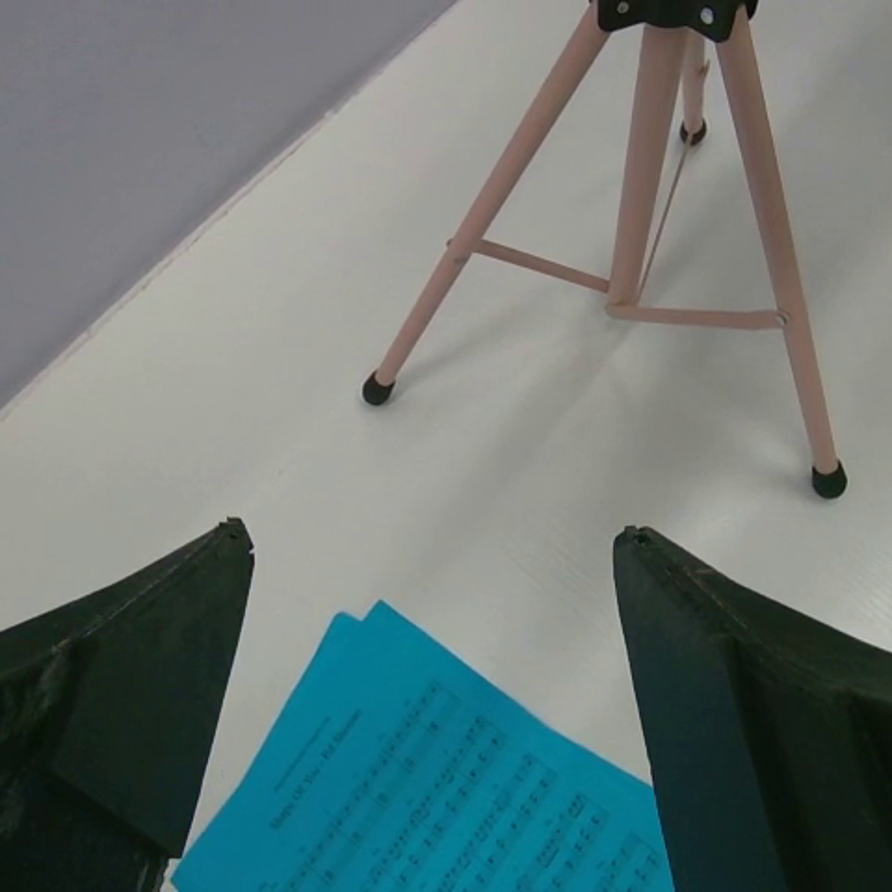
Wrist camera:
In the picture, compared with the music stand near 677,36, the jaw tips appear lower.
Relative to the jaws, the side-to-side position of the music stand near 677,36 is 3.7 inches to the right.
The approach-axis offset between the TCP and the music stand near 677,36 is 9.5 inches.
